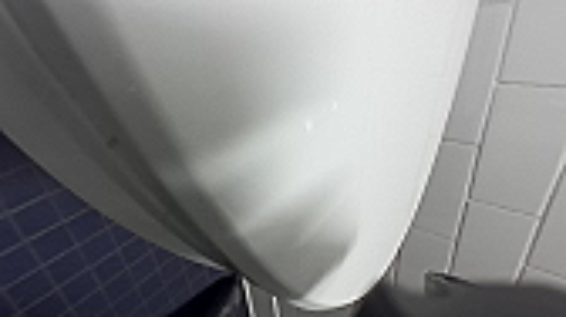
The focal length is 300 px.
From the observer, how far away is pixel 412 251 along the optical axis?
48.3cm

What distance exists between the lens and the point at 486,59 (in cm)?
30.6

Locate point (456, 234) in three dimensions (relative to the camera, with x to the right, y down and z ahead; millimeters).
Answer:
(250, 95, 422)

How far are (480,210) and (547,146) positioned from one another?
0.109 m

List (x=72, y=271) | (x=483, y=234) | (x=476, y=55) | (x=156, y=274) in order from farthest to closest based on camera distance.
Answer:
(x=156, y=274), (x=72, y=271), (x=483, y=234), (x=476, y=55)

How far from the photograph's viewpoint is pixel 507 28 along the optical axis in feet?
0.938

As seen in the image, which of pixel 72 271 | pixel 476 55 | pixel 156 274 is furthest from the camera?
pixel 156 274

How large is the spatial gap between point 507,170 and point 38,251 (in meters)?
0.661

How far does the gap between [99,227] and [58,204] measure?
8.2 centimetres

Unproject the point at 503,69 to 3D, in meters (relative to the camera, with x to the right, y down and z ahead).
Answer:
(0.227, -0.099, 0.302)

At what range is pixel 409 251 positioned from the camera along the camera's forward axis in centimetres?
48.9

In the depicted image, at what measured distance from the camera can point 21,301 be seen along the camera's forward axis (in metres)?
0.464

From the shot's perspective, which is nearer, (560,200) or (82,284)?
(560,200)

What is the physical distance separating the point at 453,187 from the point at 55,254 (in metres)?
0.609

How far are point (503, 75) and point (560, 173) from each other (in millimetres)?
121

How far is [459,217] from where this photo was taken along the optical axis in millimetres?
407

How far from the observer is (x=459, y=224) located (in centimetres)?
41.2

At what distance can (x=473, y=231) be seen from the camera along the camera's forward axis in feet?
1.324

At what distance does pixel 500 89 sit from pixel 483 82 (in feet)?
0.056

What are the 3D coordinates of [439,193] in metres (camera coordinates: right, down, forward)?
(0.220, 0.037, 0.409)

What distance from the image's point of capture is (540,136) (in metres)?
0.309

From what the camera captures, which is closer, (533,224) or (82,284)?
(533,224)

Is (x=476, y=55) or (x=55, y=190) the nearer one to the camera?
(x=476, y=55)
